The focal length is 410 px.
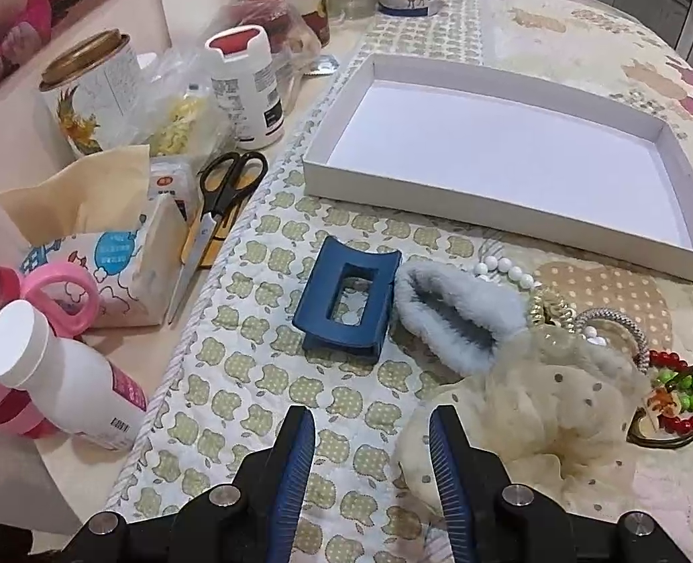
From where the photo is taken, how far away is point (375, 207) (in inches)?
12.06

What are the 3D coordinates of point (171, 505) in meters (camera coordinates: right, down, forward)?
(-0.098, 0.120, 0.187)

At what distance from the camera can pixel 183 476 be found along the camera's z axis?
198 mm

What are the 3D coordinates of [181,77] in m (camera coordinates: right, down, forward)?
(-0.145, -0.179, 0.308)

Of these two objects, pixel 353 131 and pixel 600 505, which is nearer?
pixel 600 505

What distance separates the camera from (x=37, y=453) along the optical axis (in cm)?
21.4

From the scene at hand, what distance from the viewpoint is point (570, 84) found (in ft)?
1.39

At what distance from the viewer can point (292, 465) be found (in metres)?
0.09

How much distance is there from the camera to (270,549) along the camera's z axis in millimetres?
65

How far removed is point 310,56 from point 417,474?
1.439ft

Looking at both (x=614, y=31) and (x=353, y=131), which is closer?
(x=353, y=131)

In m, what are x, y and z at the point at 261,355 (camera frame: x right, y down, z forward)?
(-0.051, 0.044, 0.242)

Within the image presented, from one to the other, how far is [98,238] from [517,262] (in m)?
0.29

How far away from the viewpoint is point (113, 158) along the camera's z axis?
0.781 feet

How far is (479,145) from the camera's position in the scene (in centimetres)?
34.0

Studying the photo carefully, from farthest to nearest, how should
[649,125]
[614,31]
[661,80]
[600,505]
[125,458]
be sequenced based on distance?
[614,31] > [661,80] > [649,125] > [125,458] > [600,505]

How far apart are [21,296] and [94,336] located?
0.09 metres

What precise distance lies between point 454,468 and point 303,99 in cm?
41.6

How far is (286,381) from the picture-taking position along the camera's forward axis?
231 mm

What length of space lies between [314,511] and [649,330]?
0.25 metres

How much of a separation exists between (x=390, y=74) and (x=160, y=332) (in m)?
0.35

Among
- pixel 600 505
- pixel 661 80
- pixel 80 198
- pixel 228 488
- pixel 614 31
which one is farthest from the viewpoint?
pixel 614 31
